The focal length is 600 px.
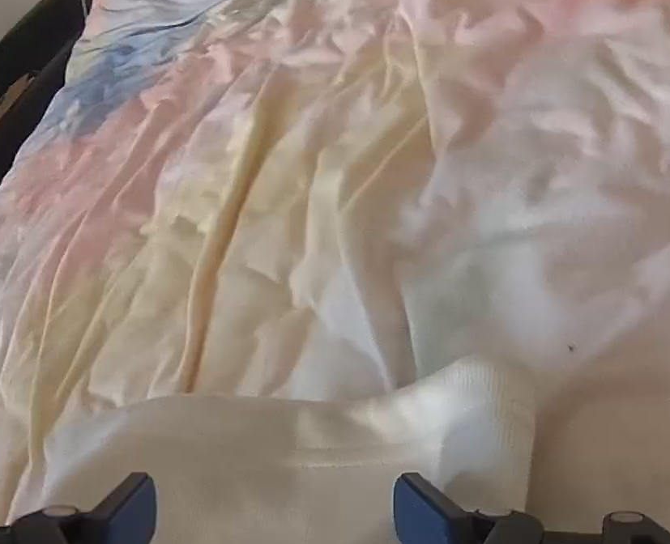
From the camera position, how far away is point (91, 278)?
1.278 ft

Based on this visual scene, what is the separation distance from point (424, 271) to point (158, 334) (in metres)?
0.150

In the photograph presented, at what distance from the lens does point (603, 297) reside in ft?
0.616

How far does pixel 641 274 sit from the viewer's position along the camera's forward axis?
0.186 m

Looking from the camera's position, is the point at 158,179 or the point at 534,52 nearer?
the point at 534,52

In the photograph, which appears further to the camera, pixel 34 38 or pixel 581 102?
pixel 34 38

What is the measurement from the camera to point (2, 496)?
28.0cm

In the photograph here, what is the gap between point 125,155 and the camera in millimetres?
506

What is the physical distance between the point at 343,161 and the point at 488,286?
13.0cm

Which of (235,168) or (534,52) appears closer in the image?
(534,52)

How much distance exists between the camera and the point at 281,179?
0.347 m

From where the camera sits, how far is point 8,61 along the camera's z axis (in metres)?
1.687

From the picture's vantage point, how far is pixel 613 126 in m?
0.229

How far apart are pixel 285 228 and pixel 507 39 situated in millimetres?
161

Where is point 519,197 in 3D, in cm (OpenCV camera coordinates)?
(7.5, -3.1, 23.6)

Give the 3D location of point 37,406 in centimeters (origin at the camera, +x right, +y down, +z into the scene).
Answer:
(-17.6, 7.7, 32.1)

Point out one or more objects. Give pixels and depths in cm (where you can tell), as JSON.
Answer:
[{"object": "white knit garment", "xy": [285, 479]}, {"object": "pastel bedsheet", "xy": [505, 164], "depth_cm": 25.2}]
